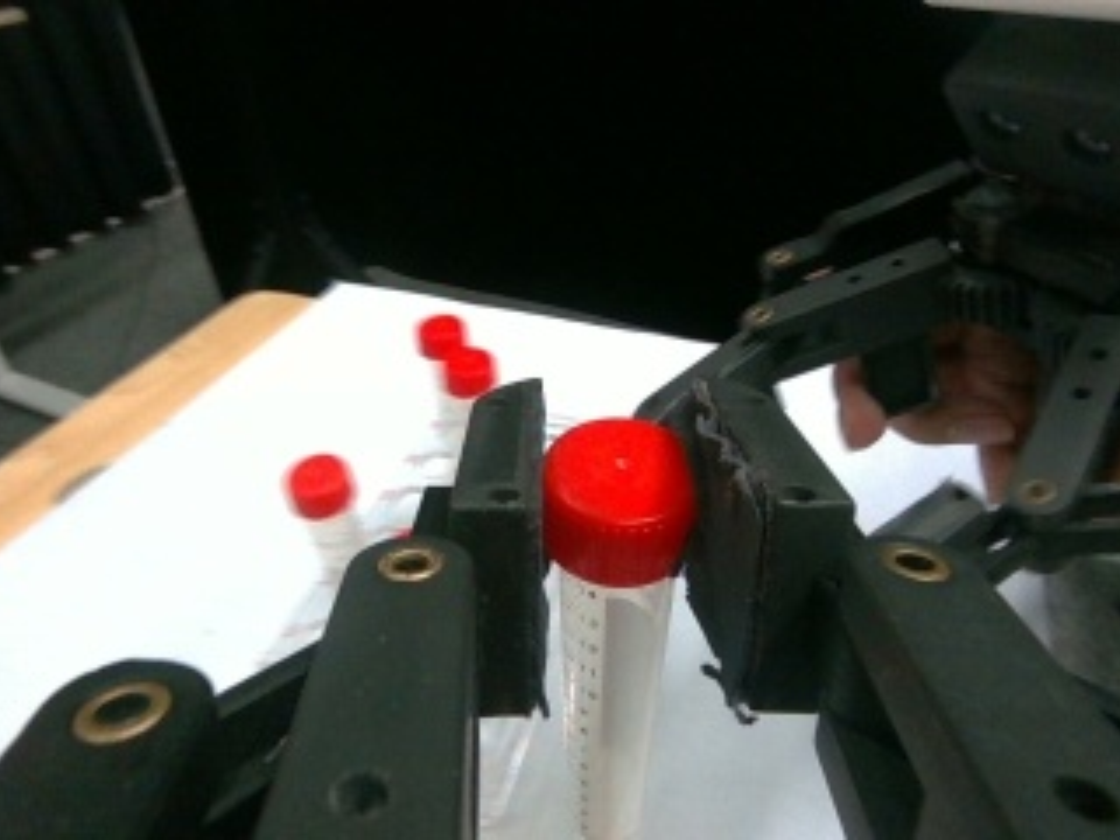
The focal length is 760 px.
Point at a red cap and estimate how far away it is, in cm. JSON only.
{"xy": [320, 488], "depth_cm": 24.1}
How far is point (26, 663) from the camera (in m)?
0.343
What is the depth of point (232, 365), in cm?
56.6
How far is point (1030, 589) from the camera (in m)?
0.350
